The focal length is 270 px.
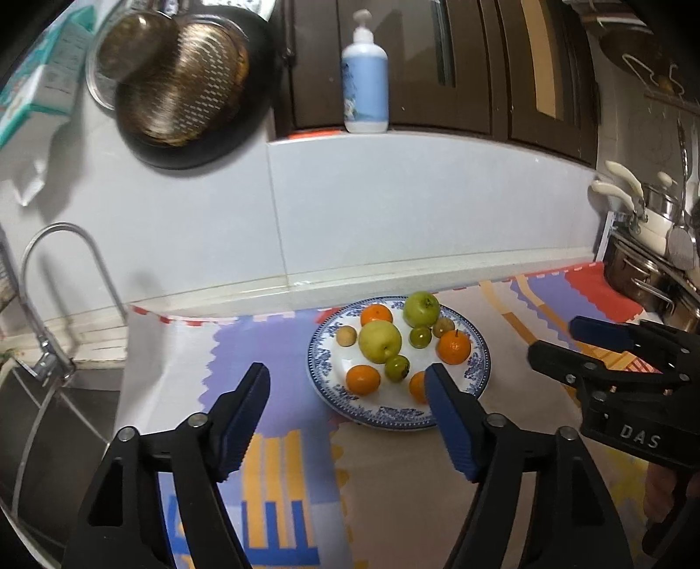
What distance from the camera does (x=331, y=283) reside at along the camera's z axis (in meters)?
0.39

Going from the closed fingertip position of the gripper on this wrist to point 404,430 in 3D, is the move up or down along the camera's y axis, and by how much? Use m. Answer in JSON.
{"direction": "down", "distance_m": 0.086}

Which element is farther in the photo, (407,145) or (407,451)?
(407,145)

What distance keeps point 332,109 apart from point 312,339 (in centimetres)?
32.3

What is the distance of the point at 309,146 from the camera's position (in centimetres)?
28.8

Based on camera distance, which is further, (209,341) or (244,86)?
(209,341)

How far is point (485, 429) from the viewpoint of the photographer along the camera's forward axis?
2.68 inches

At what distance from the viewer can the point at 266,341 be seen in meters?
0.35

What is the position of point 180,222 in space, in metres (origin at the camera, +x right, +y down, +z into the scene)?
(-0.226, -0.101, 0.304)

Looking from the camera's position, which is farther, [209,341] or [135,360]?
[209,341]

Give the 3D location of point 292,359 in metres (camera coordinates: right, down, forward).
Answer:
(-0.068, 0.076, 0.321)

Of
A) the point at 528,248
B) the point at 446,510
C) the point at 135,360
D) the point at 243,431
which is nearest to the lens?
the point at 243,431

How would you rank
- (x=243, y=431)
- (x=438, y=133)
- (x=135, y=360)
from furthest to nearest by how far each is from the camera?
(x=438, y=133) → (x=135, y=360) → (x=243, y=431)

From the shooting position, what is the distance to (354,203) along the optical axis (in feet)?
1.11

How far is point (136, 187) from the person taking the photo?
0.26 meters

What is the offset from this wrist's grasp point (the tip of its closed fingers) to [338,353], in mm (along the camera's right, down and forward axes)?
(-10, 33, 189)

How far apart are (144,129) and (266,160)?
0.534ft

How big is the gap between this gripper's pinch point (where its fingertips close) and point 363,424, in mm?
135

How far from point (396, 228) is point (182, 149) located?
0.30 meters

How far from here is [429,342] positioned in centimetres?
31.6

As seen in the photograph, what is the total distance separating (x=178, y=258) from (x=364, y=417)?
1.065ft

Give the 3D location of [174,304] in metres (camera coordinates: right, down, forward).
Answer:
(-0.269, 0.011, 0.358)

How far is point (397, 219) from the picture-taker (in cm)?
36.0

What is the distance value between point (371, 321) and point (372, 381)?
2.80 inches

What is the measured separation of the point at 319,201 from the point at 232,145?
133 mm

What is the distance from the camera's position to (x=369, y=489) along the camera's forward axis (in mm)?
185

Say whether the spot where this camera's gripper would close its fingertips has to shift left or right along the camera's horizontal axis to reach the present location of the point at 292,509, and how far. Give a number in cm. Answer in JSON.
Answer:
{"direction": "left", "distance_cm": 4.5}
